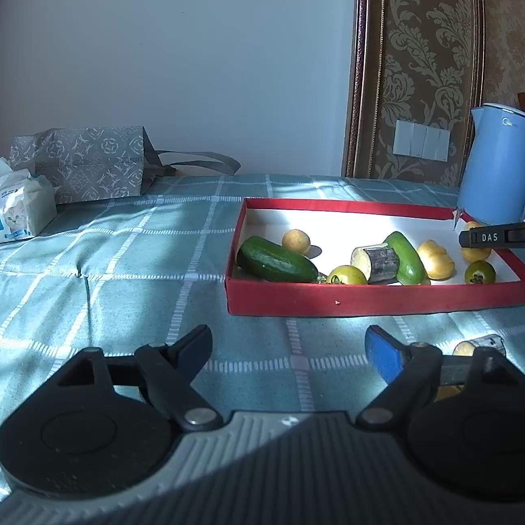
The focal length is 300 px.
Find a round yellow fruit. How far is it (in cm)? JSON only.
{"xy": [295, 239], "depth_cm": 29.8}
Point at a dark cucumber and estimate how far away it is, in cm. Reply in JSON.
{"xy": [261, 257], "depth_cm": 25.9}
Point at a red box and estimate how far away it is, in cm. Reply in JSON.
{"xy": [338, 226], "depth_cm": 37.6}
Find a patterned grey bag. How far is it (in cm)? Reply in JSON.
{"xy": [87, 162], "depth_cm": 40.5}
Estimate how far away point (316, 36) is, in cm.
57.6
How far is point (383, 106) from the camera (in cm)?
63.7
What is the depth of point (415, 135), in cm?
67.8
